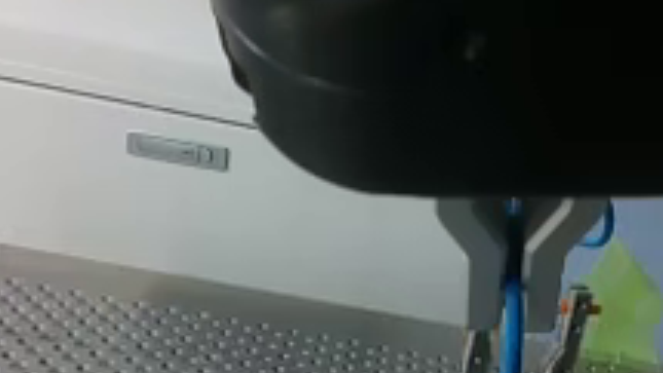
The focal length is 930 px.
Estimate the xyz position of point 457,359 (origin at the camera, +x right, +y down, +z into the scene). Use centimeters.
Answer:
(8.4, 11.5, 61.2)

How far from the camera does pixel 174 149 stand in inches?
44.49

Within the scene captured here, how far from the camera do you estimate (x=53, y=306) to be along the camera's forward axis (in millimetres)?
596

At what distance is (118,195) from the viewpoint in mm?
1148

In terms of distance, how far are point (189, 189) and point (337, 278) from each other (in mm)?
204

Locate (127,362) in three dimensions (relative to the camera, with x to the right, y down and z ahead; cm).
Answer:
(-11.4, 9.9, 53.5)

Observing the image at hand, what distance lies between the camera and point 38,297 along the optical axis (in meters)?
0.61

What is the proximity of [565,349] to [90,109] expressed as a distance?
0.95 metres

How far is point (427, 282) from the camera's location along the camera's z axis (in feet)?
3.73

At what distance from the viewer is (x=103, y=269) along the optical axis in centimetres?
66.8

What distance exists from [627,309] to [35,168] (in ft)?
2.43

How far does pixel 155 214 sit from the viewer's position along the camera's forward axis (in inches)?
45.25

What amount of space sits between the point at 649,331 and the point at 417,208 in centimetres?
45.4

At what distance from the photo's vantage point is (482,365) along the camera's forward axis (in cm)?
24.7

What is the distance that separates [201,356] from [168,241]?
0.61 metres

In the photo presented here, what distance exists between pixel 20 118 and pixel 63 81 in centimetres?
6.5

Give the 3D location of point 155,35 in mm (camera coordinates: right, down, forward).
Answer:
(-242, -208, 1374)

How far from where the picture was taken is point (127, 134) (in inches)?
44.52
